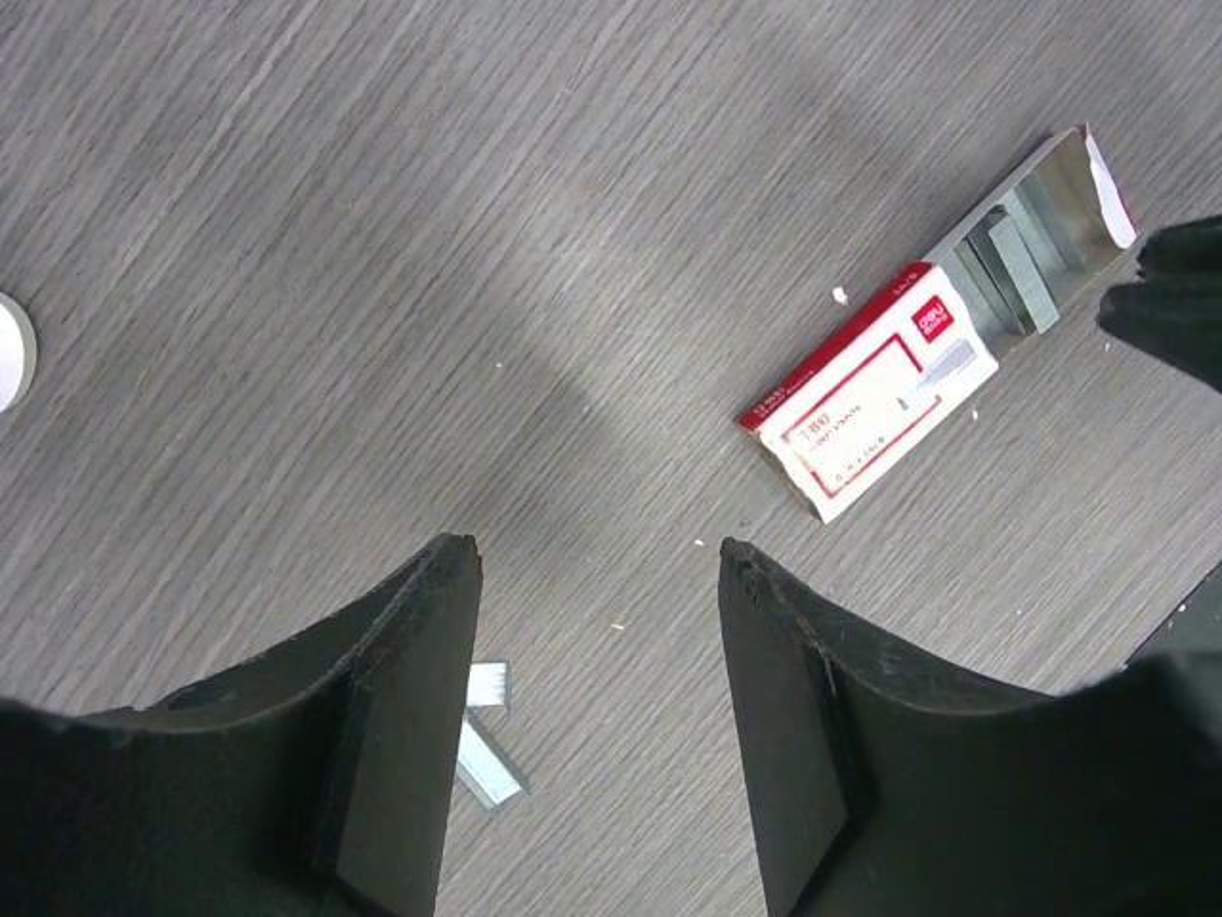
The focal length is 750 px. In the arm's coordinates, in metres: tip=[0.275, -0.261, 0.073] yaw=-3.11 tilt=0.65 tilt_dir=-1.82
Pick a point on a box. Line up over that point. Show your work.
Box: pixel (995, 285)
Where the gripper would land: (552, 476)
Offset right in the image ≈ 0.122 m
Offset up in the image ≈ 0.051 m
Image right, in the arm's axes = (cos(yaw), sin(yaw)) = (cos(-3.11), sin(-3.11)) = (-1.000, -0.032)
Image up, in the arm's axes = (-sin(yaw), cos(yaw)) = (0.032, -1.000)
Move = offset right * image right + offset up * image up = 0.122 * (-1.000, -0.032) + 0.051 * (0.032, -1.000) = (-0.120, -0.055) m
Goal = tip + move = (0.275, -0.261) + (-0.120, -0.055) = (0.155, -0.316) m
Length of the move = sqrt((-0.120)^2 + (-0.055)^2) = 0.132 m
Lined up before moving (within 0.02 m)? 0.132 >= 0.02, so no
